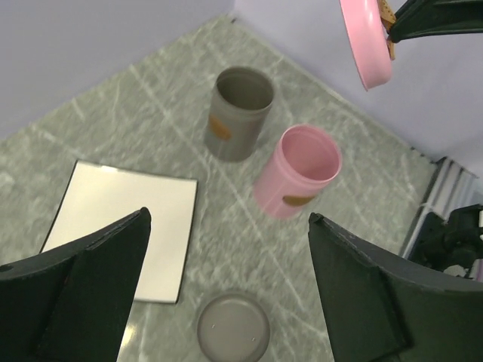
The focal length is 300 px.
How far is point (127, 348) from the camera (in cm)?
42.1
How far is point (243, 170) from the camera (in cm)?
60.1
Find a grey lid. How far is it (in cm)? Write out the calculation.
Pixel: (234, 327)
Edges: (197, 327), (269, 327)
Size in the image = 269 - 197 = 72 px
Real size ≈ 11.0 cm
Distance = focal length * real size / size in the image = 300 * 11.0 / 72 = 45.8 cm
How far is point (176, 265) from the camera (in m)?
0.470
